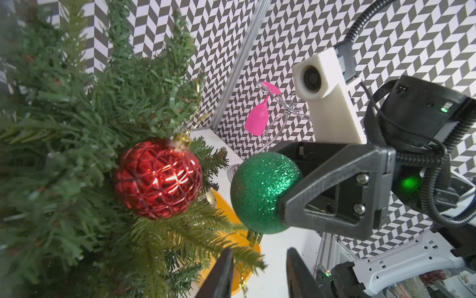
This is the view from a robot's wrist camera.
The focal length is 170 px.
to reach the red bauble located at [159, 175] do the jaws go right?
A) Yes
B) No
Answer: B) No
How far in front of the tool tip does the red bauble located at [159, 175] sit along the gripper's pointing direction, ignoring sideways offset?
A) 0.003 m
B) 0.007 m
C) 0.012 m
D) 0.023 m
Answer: D) 0.023 m
